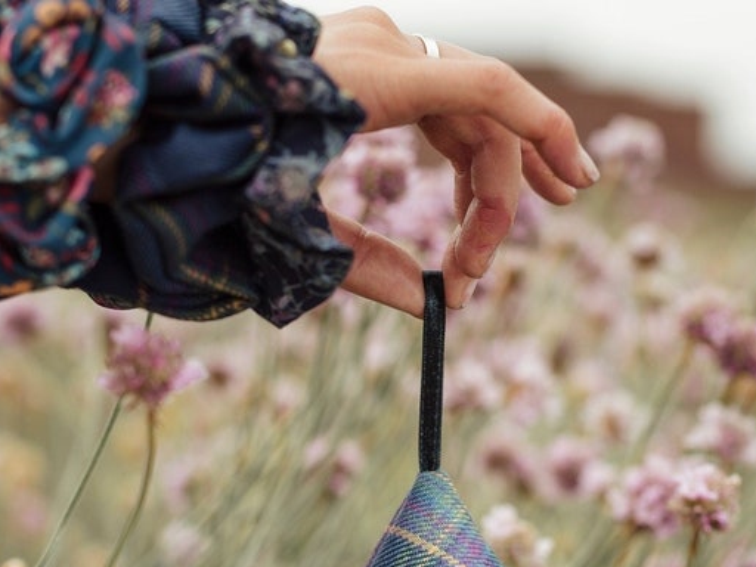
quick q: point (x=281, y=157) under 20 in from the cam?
No
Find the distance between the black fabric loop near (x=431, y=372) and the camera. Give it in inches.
About 27.8 in from the camera.
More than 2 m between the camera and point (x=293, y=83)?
No
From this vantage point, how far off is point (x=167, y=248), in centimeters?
Maybe 64.7 cm.
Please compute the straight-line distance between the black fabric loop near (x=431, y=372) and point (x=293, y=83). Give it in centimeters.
Around 12.9 cm.
